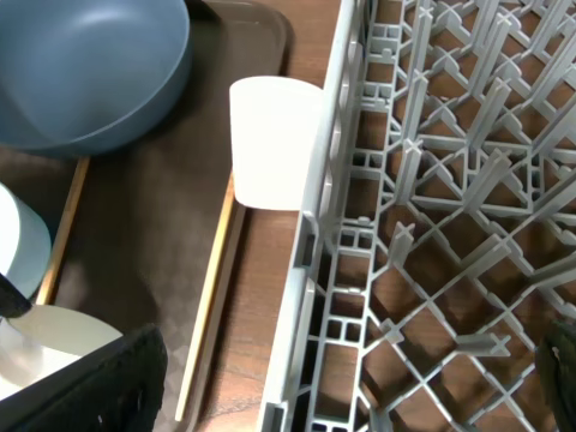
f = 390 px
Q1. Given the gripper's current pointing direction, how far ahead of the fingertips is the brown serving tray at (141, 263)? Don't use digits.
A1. nineteen centimetres

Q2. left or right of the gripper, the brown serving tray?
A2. left

